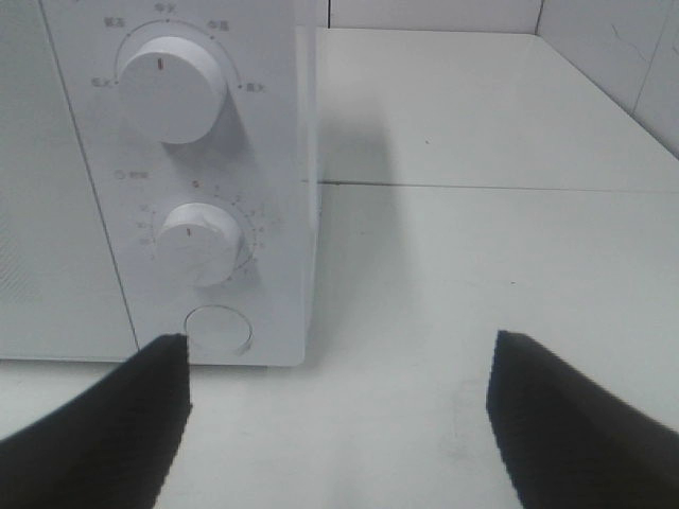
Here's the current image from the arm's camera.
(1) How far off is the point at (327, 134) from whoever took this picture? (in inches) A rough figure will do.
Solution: Maybe 24 inches.
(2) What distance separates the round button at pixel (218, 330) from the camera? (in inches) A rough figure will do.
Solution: 11 inches.
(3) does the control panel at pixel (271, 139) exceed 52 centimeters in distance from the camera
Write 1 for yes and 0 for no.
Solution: 0
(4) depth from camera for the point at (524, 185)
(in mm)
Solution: I'd say 526 millimeters.
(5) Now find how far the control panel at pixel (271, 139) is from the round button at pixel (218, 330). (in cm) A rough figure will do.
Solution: ~12 centimeters
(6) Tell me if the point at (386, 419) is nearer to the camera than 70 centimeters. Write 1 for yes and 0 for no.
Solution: 1
